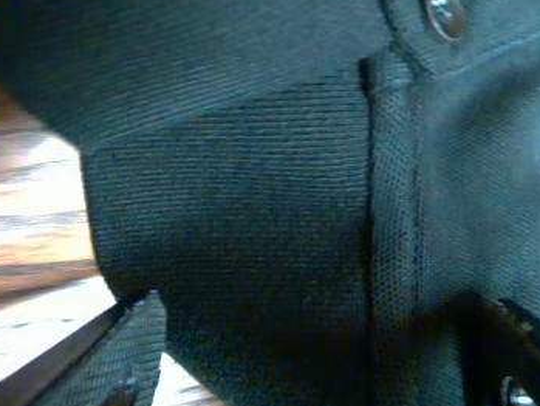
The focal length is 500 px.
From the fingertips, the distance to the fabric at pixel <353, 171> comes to 2.8 centimetres.
